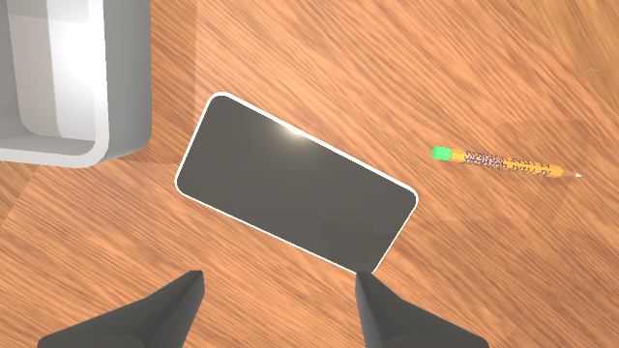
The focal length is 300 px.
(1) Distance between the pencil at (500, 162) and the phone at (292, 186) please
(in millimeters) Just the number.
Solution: 143
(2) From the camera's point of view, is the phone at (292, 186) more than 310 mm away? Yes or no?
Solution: no
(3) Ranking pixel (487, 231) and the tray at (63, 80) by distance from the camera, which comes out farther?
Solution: pixel (487, 231)
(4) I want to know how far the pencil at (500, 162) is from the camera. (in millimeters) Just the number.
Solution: 205
